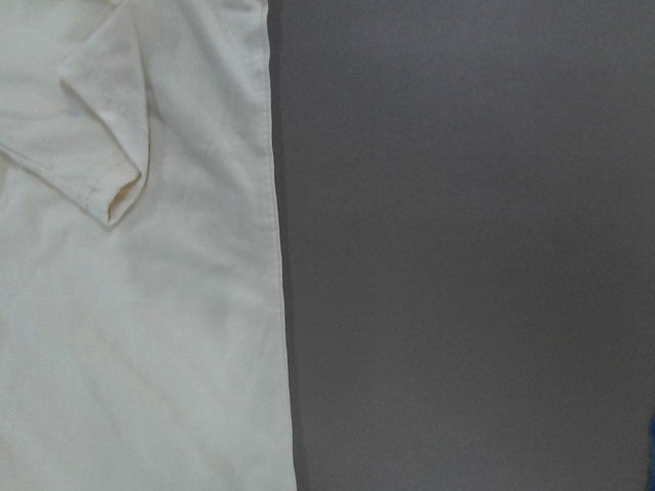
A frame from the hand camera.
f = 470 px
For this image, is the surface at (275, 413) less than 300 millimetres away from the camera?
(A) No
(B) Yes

B

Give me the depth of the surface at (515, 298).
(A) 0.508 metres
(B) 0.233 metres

B

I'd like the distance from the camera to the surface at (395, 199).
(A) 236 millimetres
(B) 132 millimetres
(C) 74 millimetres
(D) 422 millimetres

A

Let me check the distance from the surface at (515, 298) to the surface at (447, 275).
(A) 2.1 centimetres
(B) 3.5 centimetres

B

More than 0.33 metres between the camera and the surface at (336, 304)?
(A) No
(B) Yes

A

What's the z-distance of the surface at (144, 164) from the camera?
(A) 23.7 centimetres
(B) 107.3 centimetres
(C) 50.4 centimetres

A

